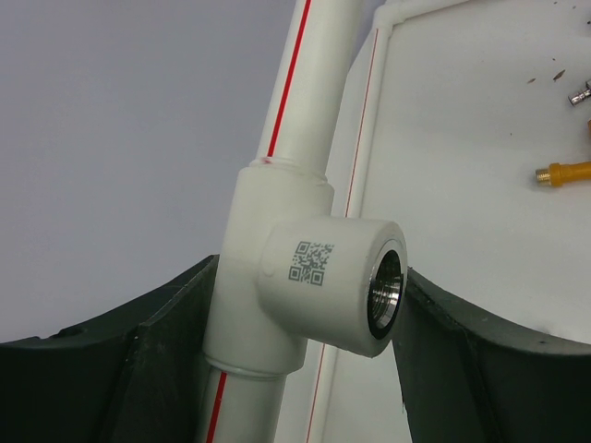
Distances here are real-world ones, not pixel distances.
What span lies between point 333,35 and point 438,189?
1.306 feet

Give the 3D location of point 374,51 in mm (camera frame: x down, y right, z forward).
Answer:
(-277, 120, 582)

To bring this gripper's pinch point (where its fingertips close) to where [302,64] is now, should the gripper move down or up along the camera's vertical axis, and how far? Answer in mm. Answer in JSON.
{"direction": "up", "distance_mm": 71}

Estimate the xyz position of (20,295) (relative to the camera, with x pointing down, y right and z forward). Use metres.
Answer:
(0.091, -0.345, 0.440)

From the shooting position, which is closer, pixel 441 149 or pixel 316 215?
pixel 316 215

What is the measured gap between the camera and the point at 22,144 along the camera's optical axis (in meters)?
0.379

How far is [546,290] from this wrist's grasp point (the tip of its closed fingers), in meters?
0.356

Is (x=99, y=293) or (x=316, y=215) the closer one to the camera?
(x=316, y=215)

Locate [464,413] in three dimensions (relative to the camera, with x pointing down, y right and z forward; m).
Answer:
(0.039, 0.034, 0.073)

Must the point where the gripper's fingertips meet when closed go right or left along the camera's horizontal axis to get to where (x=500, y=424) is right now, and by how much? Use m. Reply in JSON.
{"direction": "right", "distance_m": 0.035}

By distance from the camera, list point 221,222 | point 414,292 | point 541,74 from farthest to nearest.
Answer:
point 221,222 → point 541,74 → point 414,292

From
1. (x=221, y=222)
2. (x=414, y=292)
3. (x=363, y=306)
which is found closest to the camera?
(x=363, y=306)

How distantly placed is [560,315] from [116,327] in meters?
0.433

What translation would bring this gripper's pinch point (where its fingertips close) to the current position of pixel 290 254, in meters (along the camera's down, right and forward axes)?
(-0.010, -0.004, -0.050)

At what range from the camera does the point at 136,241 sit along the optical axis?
0.514 m

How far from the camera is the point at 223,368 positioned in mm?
106

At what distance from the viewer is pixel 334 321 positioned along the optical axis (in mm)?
91

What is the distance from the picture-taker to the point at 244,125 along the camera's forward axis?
1.825 feet

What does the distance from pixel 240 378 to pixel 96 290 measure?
484mm

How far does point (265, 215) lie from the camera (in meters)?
0.108

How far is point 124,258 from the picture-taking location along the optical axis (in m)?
0.514

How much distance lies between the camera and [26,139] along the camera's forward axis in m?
0.380

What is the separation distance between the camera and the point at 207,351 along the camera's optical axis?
0.361ft

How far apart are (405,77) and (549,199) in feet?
0.902

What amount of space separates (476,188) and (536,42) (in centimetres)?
20.1

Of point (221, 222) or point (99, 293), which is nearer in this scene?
point (99, 293)
